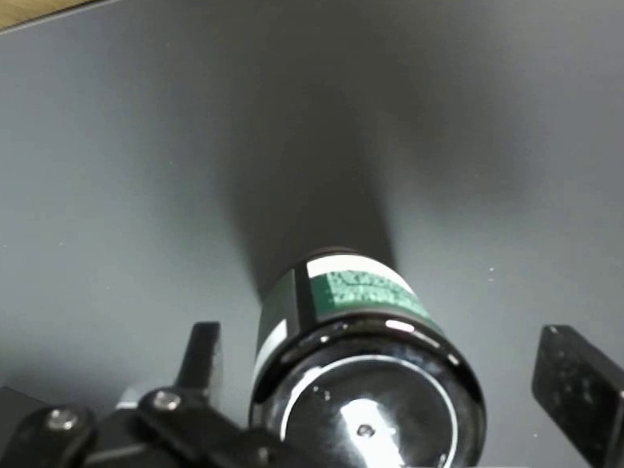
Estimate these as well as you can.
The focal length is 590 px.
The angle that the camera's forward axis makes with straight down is 11°.
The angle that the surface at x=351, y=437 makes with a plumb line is 82°.
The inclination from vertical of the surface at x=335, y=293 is 2°.
